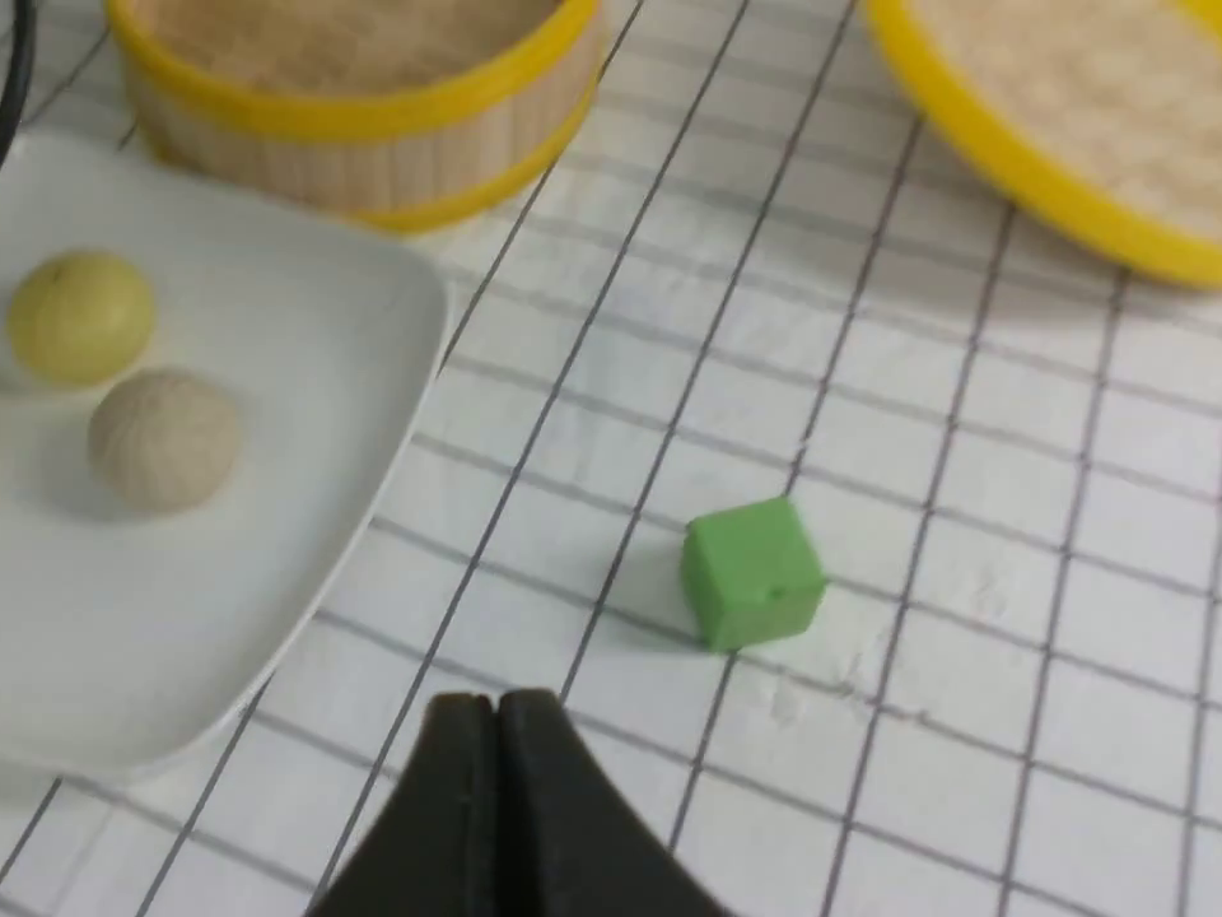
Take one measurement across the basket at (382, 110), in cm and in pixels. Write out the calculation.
Real size ≈ 19.2 cm
Edge pixels: (136, 115), (583, 115)
Apparent size = 583 - 136 = 447 px
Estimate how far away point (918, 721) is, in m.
0.373
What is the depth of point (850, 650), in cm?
38.8
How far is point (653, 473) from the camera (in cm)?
42.9
